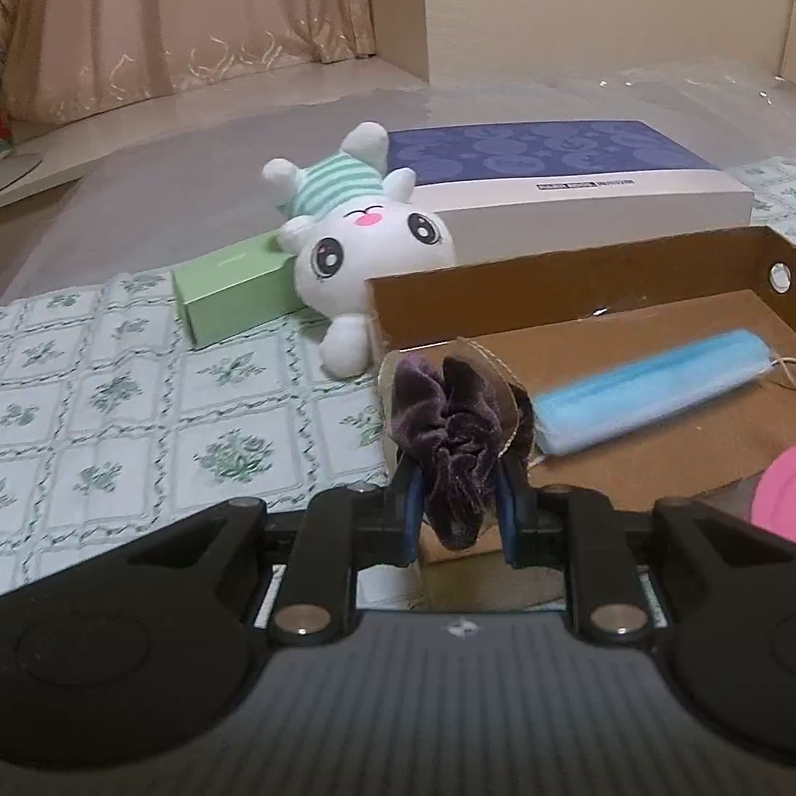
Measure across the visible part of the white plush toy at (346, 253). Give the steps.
True size: about 11.8 cm
Edges: (293, 273), (440, 220)
Apparent size = sqrt((440 - 293)^2 + (273 - 220)^2) = 156 px
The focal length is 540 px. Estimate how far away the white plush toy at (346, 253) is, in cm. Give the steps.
Distance from the camera = focal length * true size / apparent size = 540 * 11.8 / 156 = 40.8 cm
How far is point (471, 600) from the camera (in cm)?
21.4
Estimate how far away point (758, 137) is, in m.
0.821
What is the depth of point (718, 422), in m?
0.318
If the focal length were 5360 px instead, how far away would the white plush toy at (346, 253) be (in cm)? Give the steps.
Distance from the camera = focal length * true size / apparent size = 5360 * 11.8 / 156 = 405.4 cm
